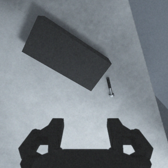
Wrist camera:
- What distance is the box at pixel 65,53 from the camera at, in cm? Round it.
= 28
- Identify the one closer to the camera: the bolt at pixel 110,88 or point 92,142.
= bolt at pixel 110,88
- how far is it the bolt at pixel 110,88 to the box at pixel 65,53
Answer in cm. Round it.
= 15
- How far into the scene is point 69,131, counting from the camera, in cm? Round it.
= 44
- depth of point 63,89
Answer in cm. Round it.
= 37
